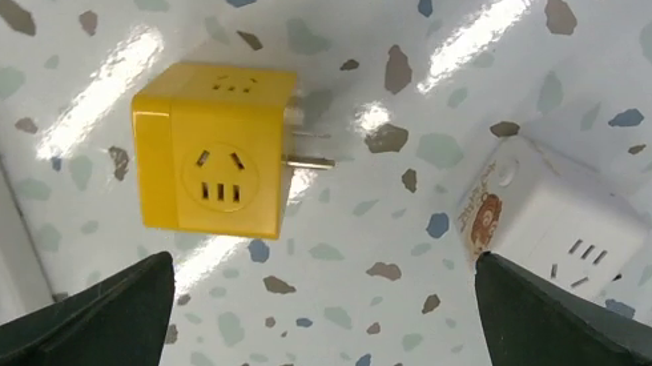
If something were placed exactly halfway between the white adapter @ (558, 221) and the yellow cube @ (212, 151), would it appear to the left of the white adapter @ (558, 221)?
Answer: yes
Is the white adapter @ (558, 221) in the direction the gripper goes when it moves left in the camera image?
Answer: no
